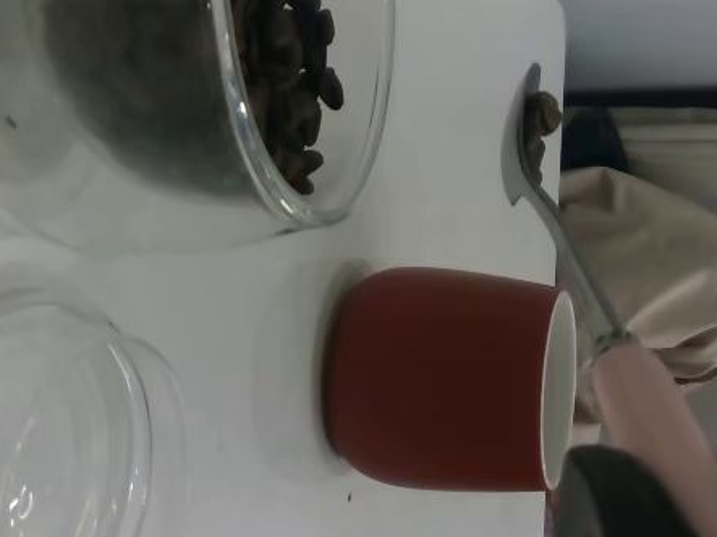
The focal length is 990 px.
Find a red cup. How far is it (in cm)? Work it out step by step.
Location: (453, 364)
Edges: (441, 489), (458, 272)
Apparent size = sqrt((458 - 441)^2 + (489 - 272)^2) = 218 px
True size: about 8.6 cm
Distance = focal length * true size / apparent size = 990 * 8.6 / 218 = 39.1 cm
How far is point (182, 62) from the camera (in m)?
0.159
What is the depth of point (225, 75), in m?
0.156
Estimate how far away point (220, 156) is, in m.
0.167
